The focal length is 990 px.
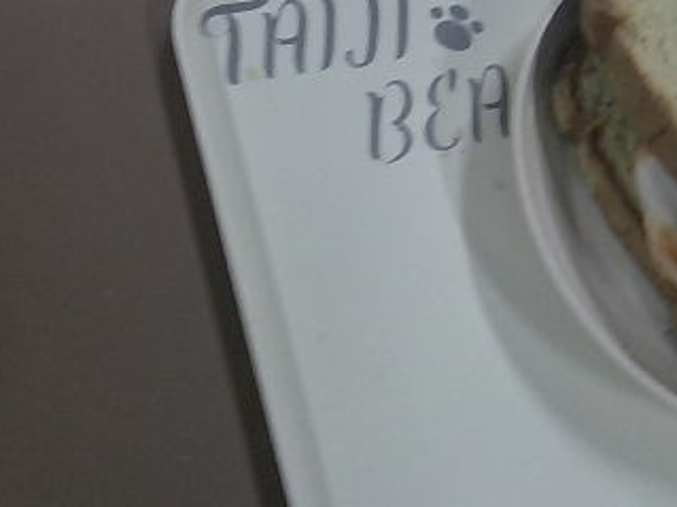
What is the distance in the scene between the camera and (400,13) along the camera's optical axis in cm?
36.5

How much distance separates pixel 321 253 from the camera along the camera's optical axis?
0.341 metres

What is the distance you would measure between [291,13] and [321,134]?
0.047m

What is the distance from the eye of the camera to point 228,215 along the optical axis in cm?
33.6

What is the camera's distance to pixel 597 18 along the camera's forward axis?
32.6 cm

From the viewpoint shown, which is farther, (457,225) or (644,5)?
(457,225)

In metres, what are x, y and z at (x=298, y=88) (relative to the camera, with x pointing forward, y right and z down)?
(0.350, -0.014, -0.059)

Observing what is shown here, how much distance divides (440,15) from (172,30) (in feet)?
0.339

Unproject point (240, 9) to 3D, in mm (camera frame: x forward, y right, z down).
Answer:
(351, -35, -88)

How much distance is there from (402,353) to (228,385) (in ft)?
0.196

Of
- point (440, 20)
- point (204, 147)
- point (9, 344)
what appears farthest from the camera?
point (440, 20)

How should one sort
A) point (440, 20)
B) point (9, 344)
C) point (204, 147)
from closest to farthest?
point (9, 344) < point (204, 147) < point (440, 20)

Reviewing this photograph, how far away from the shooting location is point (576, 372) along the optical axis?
1.155 ft

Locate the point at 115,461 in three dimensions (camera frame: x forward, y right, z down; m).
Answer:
(0.315, -0.070, 0.065)

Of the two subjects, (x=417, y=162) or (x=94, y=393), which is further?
(x=417, y=162)

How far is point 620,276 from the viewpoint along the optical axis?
1.172 feet

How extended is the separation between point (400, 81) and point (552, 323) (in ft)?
0.337

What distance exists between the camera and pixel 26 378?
1.029 ft

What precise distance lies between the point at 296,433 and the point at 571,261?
11.5cm

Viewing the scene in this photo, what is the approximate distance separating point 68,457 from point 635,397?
194mm

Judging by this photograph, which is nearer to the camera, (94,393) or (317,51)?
(94,393)

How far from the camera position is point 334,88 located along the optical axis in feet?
1.161

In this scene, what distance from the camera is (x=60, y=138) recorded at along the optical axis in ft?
1.083
